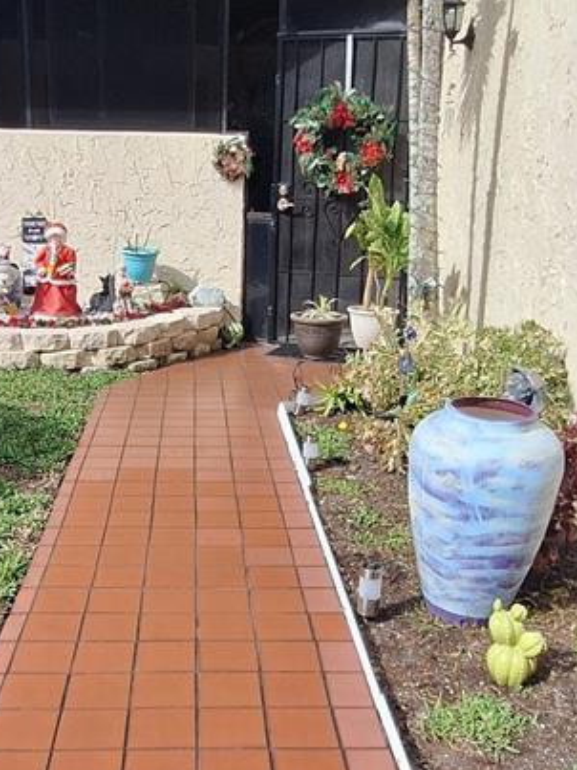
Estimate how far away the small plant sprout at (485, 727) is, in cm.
247.3
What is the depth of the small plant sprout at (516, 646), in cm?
261.9
